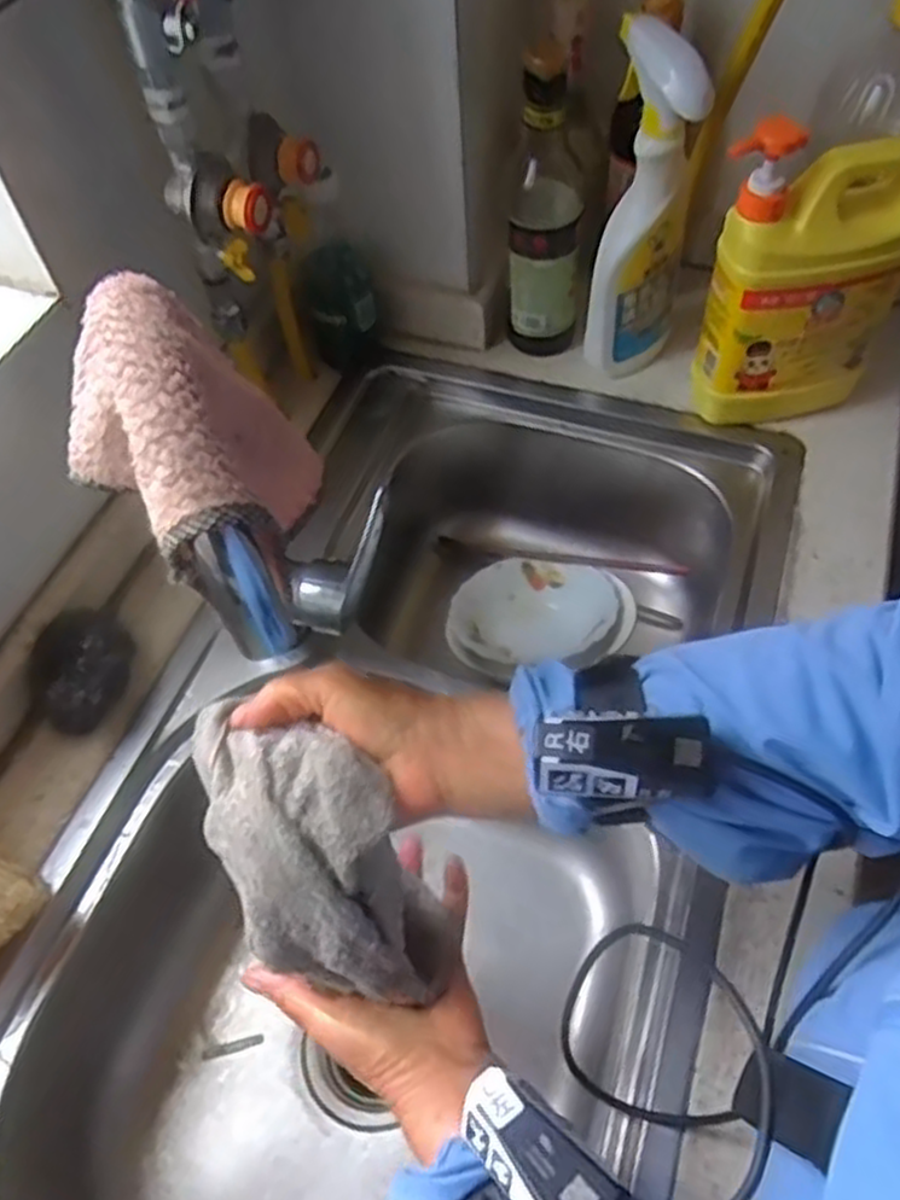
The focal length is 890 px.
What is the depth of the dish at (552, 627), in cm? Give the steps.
Endpoints: (445, 637), (633, 595)
Real span ≈ 17.9 cm
Span in the image = √((633 − 445)² + (637 − 595)²) = 193 px
Distance from the camera = focal length × real span ÷ span in the image = 890 × 17.9 ÷ 193 = 82.5 cm
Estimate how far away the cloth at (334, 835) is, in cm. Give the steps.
Endpoints: (231, 699), (346, 994)
Real span ≈ 15.2 cm
Span in the image = √((346 − 231)² + (994 − 699)²) = 317 px
Distance from the camera = focal length × real span ÷ span in the image = 890 × 15.2 ÷ 317 = 42.7 cm
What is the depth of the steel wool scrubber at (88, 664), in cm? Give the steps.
Endpoints: (81, 608), (81, 736)
Real span ≈ 9.0 cm
Span in the image = 736 − 608 = 128 px
Distance from the camera = focal length × real span ÷ span in the image = 890 × 9.0 ÷ 128 = 62.6 cm
